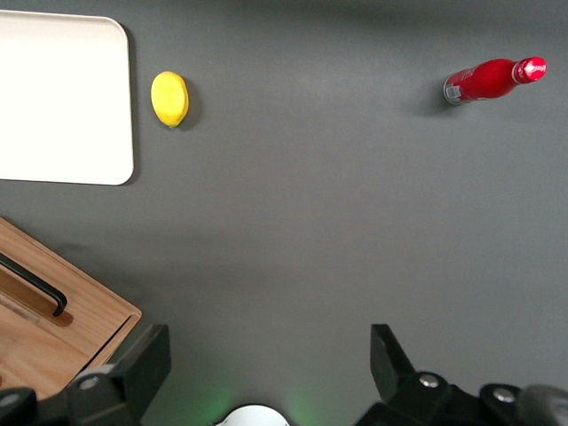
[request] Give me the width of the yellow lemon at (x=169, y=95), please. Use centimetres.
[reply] A gripper closing on the yellow lemon at (x=169, y=95) needs an opening of about 5.7 cm.
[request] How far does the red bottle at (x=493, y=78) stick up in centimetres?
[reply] As it sits, the red bottle at (x=493, y=78) is 18.7 cm tall.
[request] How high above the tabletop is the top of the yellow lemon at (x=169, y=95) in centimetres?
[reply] Measured up from the tabletop, the highest point of the yellow lemon at (x=169, y=95) is at 4.2 cm.
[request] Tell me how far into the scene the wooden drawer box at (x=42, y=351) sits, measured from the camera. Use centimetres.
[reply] Seen from the camera, the wooden drawer box at (x=42, y=351) lies at a depth of 45.7 cm.
